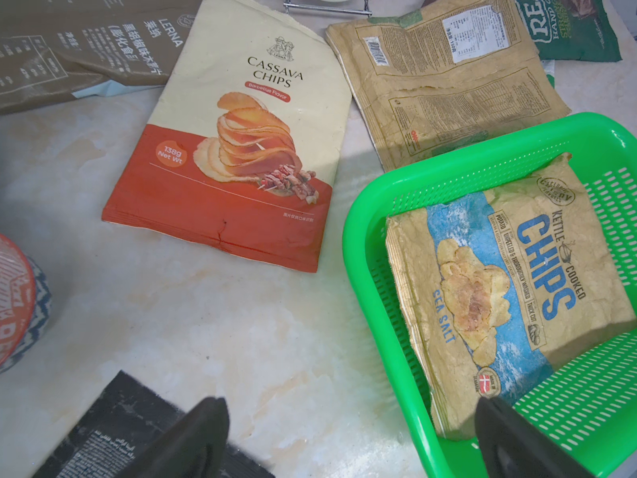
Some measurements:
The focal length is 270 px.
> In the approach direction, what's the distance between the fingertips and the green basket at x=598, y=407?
Estimated 0.090 m.
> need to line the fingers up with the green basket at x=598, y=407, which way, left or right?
The answer is right.
